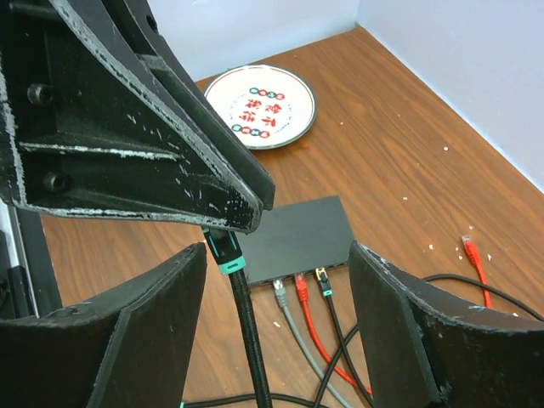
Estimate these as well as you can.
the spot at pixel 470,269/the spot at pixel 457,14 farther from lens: the spot at pixel 457,14
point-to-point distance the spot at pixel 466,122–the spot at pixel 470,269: 0.286m
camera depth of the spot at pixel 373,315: 0.107m
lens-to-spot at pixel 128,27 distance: 0.117m
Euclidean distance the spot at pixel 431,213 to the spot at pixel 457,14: 0.336m
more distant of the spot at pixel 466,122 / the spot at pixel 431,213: the spot at pixel 466,122
